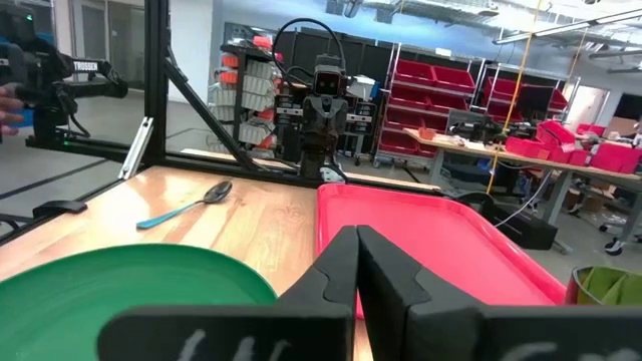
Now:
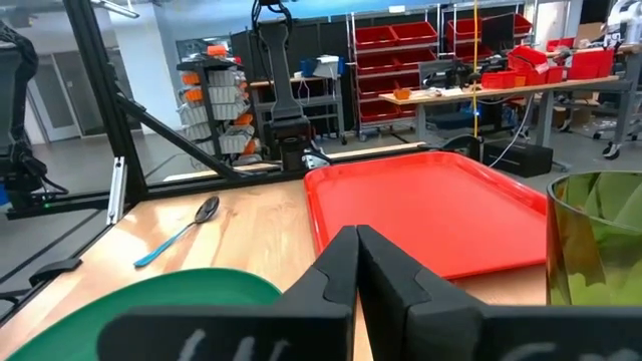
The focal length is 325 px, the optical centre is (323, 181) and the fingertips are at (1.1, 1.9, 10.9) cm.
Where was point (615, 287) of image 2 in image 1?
out of view
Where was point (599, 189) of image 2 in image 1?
[623, 289]
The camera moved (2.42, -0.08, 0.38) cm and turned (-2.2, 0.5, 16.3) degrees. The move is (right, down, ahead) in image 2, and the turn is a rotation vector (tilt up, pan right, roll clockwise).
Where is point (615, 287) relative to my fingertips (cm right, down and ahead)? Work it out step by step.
Same point in image 1: out of view, so can't triangulate
Estimated depth ≈ 16.6 cm
Right of the camera ≈ 15.1 cm
Down from the camera ≈ 5.5 cm
Offset = (right, down, depth) − fingertips = (15.1, 5.5, 16.6) − (1.1, 1.9, 10.9) = (14.0, 3.6, 5.7) cm
Would closing now pinch that exact spot? no
